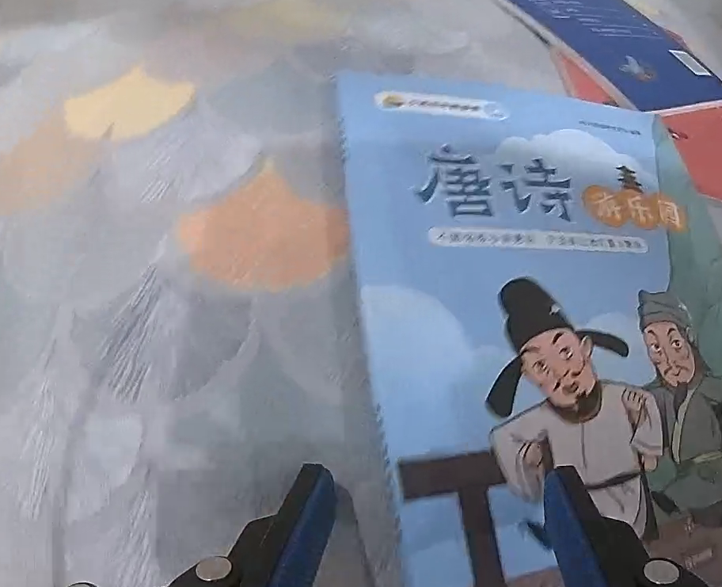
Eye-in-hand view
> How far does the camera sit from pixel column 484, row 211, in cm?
Its depth is about 18.5 cm.
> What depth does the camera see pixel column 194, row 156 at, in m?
Looks like 0.194 m.
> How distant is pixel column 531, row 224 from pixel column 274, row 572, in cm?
15.8 cm
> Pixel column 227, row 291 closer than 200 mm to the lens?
Yes.
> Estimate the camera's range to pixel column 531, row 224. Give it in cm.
Estimated at 18.5 cm.
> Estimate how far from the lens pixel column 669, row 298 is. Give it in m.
Pixel column 669, row 298 sits about 0.180 m away.
